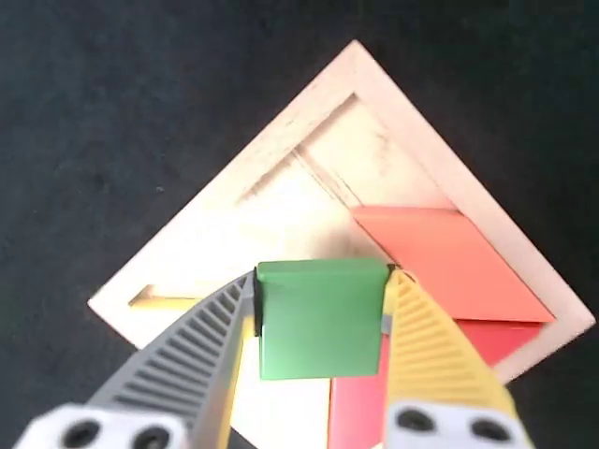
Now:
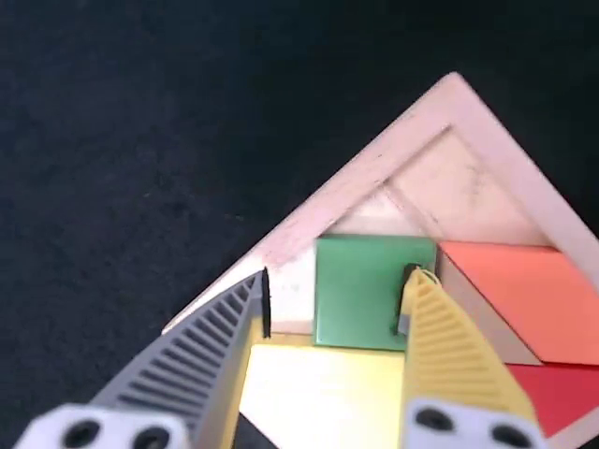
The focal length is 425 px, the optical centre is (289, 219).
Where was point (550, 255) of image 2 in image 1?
[455, 219]
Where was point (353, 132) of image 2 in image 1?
[265, 100]
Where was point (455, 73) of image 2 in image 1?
[356, 41]
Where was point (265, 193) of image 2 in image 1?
[183, 162]
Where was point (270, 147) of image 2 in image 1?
[184, 116]
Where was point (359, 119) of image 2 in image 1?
[271, 87]
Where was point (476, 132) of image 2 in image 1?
[381, 100]
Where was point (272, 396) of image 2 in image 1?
hidden
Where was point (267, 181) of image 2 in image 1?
[184, 151]
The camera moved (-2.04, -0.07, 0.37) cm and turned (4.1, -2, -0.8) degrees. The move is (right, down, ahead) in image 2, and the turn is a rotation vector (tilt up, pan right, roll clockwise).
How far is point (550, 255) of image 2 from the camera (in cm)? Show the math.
Match in image 1: (455, 219)
Lens distortion: small
Without the rotation = (455, 219) rotated by (-4.1, 2, 0.8) degrees = (473, 252)
Parallax in x = 473 - 550 = -77 px
Pixels from centre = 473 - 289 = 184 px
Depth = (focal length * move right - pixels from centre * move ahead) / parallax = (425 * (-2.04) - 184 * 0.37) / (-77) = (-867 - 68.08) / (-77) = -935.08 / (-77) = 12.1 cm
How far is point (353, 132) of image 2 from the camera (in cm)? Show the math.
Match in image 1: (265, 100)
Lens distortion: small
Without the rotation = (265, 100) rotated by (-4.1, 2, 0.8) degrees = (282, 132)
Parallax in x = 282 - 353 = -71 px
Pixels from centre = 282 - 289 = -7 px
Depth = (focal length * move right - pixels from centre * move ahead) / parallax = (425 * (-2.04) - (-7) * 0.37) / (-71) = (-867 - (-2.59)) / (-71) = -864.41 / (-71) = 12.2 cm
